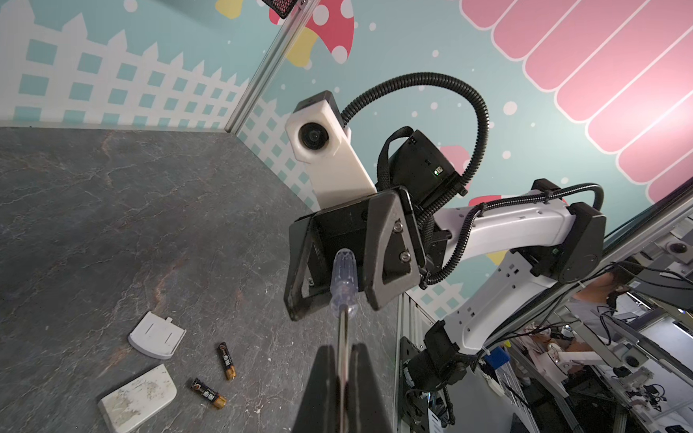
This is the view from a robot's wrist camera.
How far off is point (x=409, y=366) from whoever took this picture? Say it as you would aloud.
fifty-seven centimetres

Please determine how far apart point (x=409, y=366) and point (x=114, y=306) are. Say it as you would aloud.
fifty-two centimetres

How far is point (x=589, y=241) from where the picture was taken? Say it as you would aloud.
thirty-five centimetres

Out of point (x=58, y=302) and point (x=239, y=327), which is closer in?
point (x=58, y=302)

